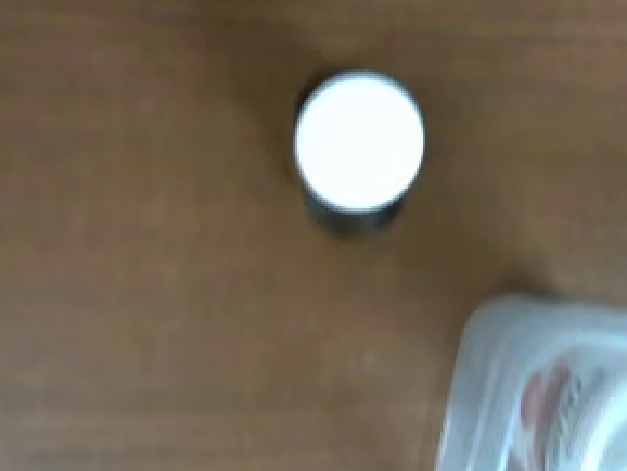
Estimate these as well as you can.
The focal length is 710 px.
(1) Hey, how wide's the white cap at (361, 129) (centimeters)?
Solution: 2.9 cm
(2) I want to know how far the white cap at (361, 129) is from the camera. (in centimeters)
Solution: 16.0 cm
